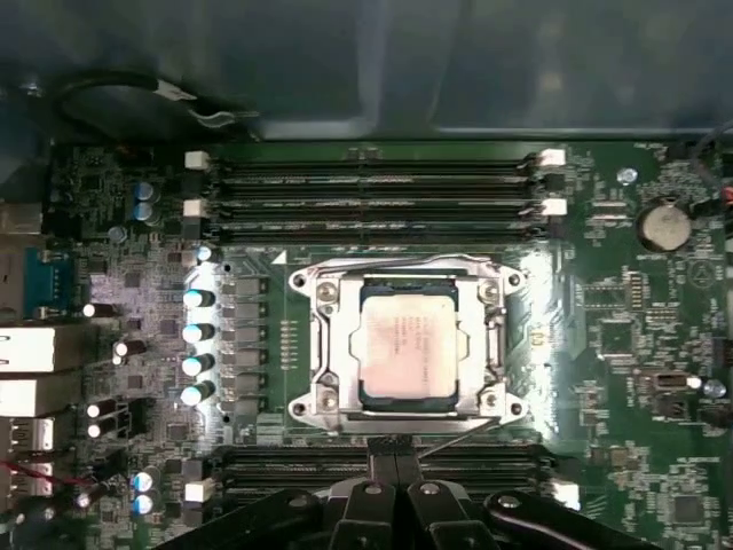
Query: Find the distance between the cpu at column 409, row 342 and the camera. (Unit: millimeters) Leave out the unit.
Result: 191
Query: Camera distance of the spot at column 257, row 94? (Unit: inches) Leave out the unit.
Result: 6.6
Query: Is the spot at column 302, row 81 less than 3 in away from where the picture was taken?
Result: no
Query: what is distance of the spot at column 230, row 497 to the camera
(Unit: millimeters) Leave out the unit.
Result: 191
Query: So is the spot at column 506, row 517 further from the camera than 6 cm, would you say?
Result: yes
